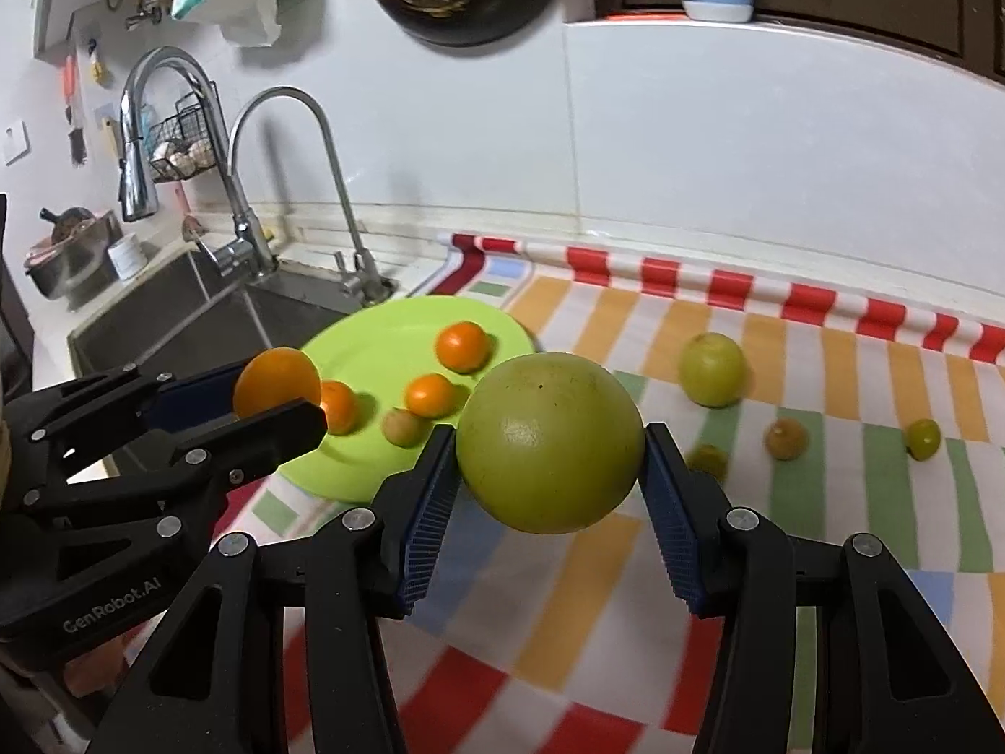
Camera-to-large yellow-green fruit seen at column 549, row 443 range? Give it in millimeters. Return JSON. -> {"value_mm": 96}
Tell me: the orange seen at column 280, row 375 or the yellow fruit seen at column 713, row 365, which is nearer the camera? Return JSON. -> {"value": "orange"}
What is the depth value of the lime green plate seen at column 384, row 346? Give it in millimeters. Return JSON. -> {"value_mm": 376}
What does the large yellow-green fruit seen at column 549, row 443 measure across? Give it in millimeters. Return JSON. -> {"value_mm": 46}
